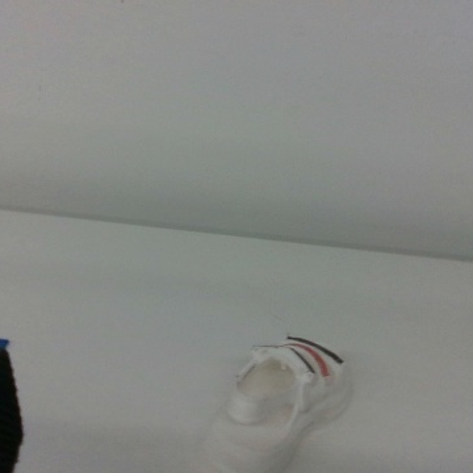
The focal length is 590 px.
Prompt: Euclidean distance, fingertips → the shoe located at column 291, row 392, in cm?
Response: Around 26.5 centimetres, I'd say.

